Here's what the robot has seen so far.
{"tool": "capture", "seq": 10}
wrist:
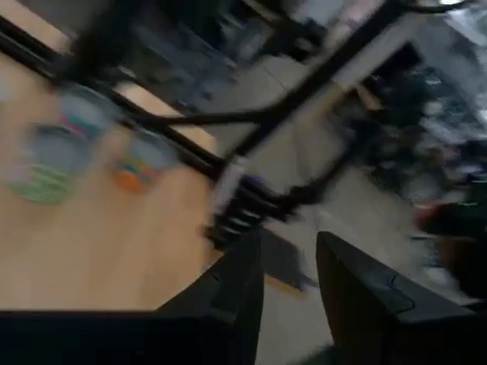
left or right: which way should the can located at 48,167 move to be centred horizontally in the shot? right
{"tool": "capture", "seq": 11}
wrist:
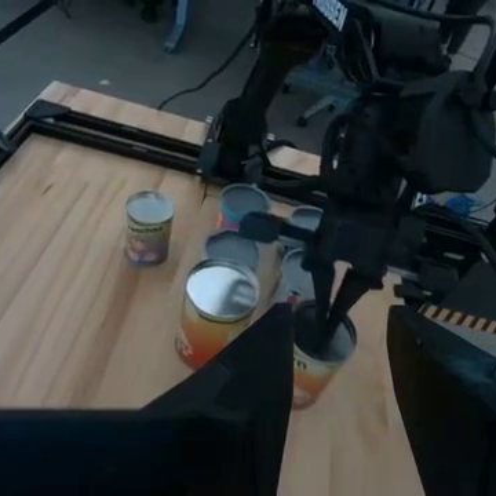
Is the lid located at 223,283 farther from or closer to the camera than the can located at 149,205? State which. closer
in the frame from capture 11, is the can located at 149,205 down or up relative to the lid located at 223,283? up
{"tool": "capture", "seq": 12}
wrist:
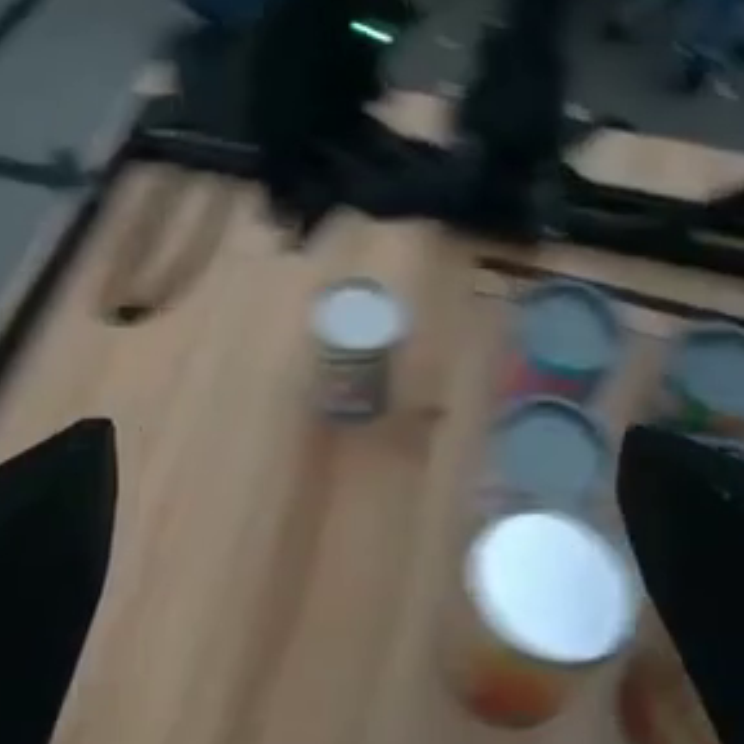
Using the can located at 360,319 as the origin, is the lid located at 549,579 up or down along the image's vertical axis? down
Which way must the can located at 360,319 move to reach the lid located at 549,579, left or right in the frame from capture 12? right
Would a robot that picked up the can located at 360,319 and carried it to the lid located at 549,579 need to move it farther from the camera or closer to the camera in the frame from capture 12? closer
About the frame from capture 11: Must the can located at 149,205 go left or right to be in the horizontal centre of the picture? right
